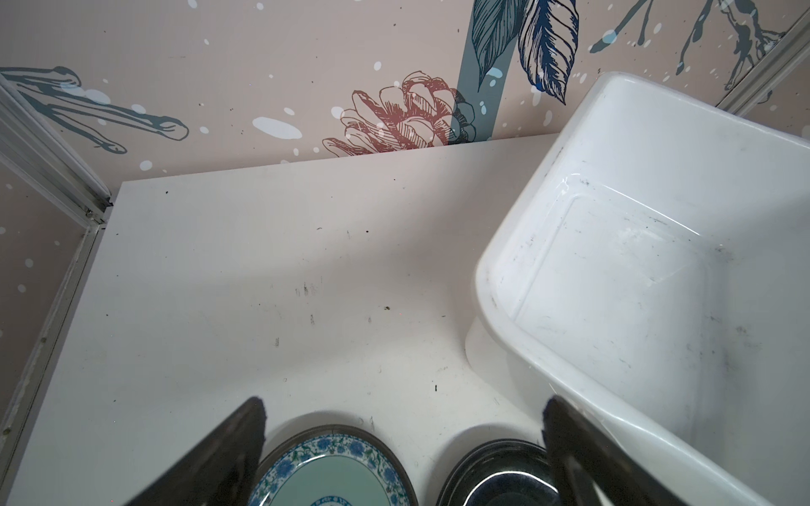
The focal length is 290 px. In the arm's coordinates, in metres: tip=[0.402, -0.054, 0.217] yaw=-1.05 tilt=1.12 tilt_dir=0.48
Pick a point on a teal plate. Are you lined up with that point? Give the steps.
Teal plate: pixel (333, 466)
Where the gripper would land, going straight down: (385, 452)
Offset right in the image ≈ -0.044 m
Offset up in the image ≈ -0.008 m
Image right, in the arm's axes = (cos(yaw), sin(yaw)) = (cos(-1.05), sin(-1.05)) = (0.498, -0.867)
Image up, in the arm's axes = (-sin(yaw), cos(yaw)) = (0.867, 0.498)
Move = offset right × image right + offset up × image up = -0.044 × (0.498, -0.867) + (-0.008) × (0.867, 0.498) = (-0.029, 0.034) m
Goal = tip + move = (0.402, -0.054) + (-0.029, 0.034) = (0.373, -0.020) m
Distance to move = √((-0.029)² + 0.034²) = 0.045 m
Lined up (within 0.02 m)? 0.045 ≥ 0.02, so no
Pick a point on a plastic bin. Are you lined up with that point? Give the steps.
Plastic bin: pixel (642, 280)
Where the gripper would land, going straight down: (385, 452)
Offset right in the image ≈ 0.335 m
Offset up in the image ≈ 0.173 m
Image right, in the arm's axes = (cos(yaw), sin(yaw)) = (cos(-1.05), sin(-1.05)) = (0.498, -0.867)
Image up, in the arm's axes = (-sin(yaw), cos(yaw)) = (0.867, 0.498)
Move = offset right × image right + offset up × image up = 0.335 × (0.498, -0.867) + 0.173 × (0.867, 0.498) = (0.317, -0.204) m
Goal = tip + move = (0.402, -0.054) + (0.317, -0.204) = (0.719, -0.258) m
Distance to move = √(0.317² + (-0.204)²) = 0.377 m
Lined up (within 0.02 m)? 0.377 ≥ 0.02, so no
